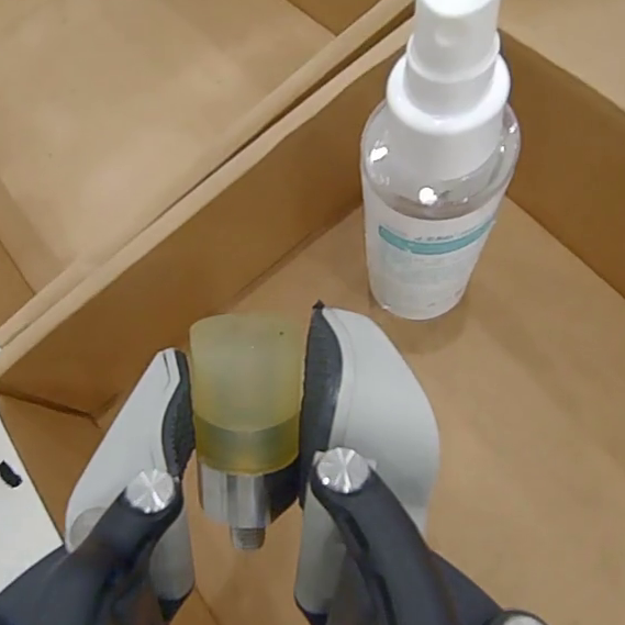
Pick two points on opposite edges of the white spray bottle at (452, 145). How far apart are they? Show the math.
Physical size ≈ 3.8 cm
Edge pixels: (371, 115), (514, 168)
Apparent size = √((514 − 371)² + (168 − 115)²) = 153 px
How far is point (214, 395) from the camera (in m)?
0.108
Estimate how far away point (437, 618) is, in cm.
6.7
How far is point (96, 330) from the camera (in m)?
0.197
